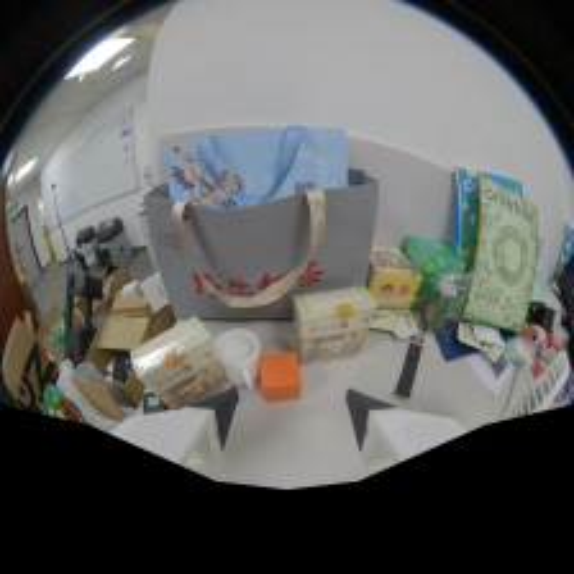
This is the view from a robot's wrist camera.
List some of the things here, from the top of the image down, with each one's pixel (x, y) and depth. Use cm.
- light blue gift bag: [254, 167]; 28.7 cm
- green plastic bag: [434, 260]; 32.4 cm
- gray tote bag: [249, 262]; 25.8 cm
- yellow box: [393, 280]; 34.1 cm
- brown cardboard box: [121, 306]; 124.2 cm
- beige cardboard box: [329, 326]; 26.8 cm
- brown cardboard box: [119, 331]; 112.8 cm
- white mug: [239, 352]; 33.5 cm
- beige cardboard box: [180, 365]; 21.7 cm
- orange cube: [280, 380]; 25.7 cm
- black strap: [403, 388]; 27.4 cm

